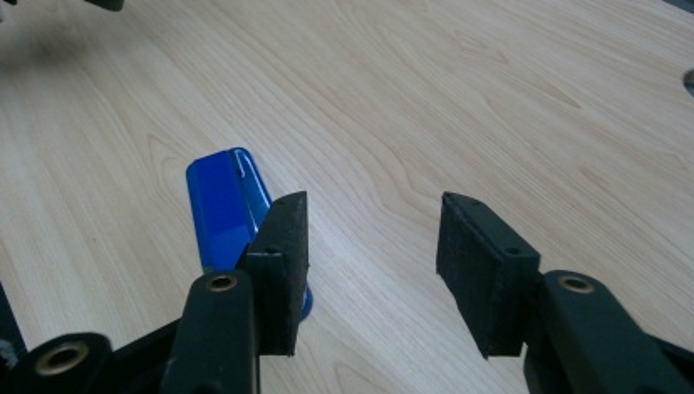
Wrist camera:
[request] Point [146, 14] or point [579, 379]: which one is nearer the camera?
[reply] Point [579, 379], I think.
[request] In terms of depth, which comes first from the camera: point [176, 113] or point [383, 309]?
[reply] That would be point [383, 309].
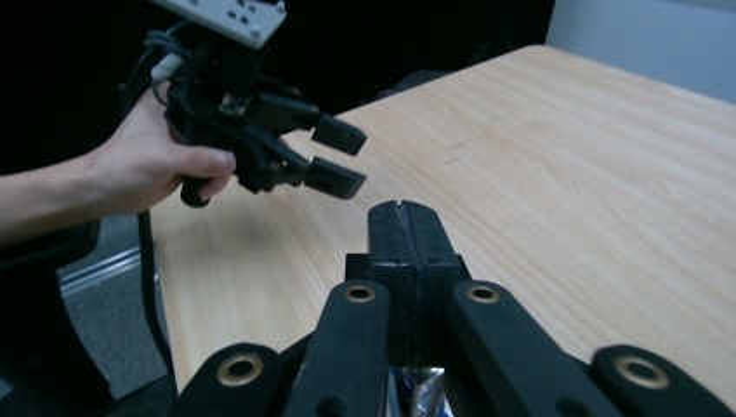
[request] Point [106, 301] or point [519, 66]: which one is nearer the camera?
[reply] Point [519, 66], I think.
[request] In terms of depth, which comes first from the camera: point [315, 230] or point [262, 23]?
[reply] That would be point [262, 23].
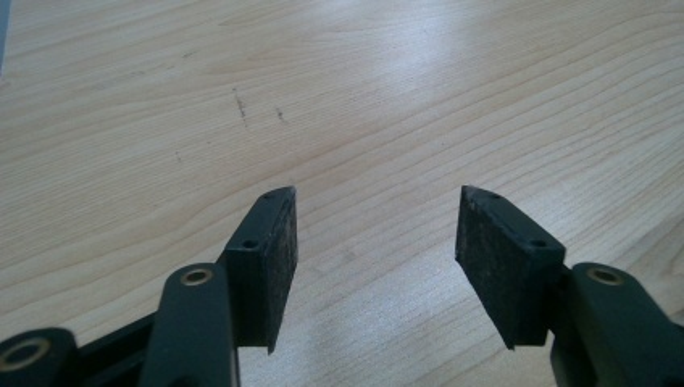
[request] In terms of depth, which comes first from the camera: point [605, 68] or point [355, 234]?
[reply] That would be point [355, 234].
